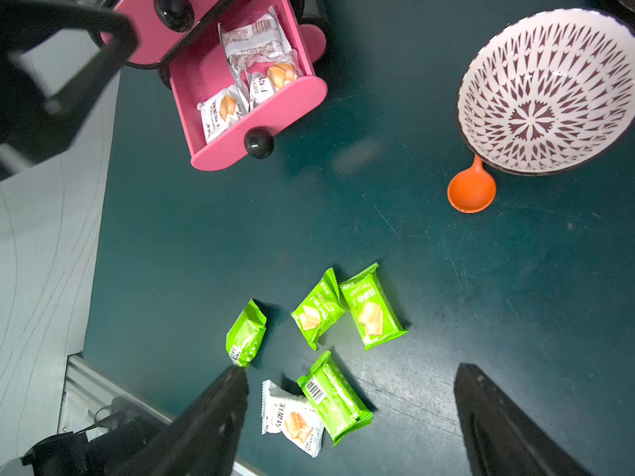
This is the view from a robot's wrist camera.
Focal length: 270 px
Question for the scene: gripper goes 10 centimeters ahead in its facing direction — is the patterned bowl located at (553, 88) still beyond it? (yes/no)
yes
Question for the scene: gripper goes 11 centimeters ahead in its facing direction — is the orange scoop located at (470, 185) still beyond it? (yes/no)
yes
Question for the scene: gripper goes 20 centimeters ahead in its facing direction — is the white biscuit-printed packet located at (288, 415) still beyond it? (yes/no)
no
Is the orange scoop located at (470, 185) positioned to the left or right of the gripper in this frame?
right
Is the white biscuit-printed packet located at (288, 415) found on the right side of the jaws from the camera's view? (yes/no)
no
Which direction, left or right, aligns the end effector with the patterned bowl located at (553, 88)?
right
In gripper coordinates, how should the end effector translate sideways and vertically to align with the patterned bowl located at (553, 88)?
17.8 centimeters to the right, then 8.9 centimeters up
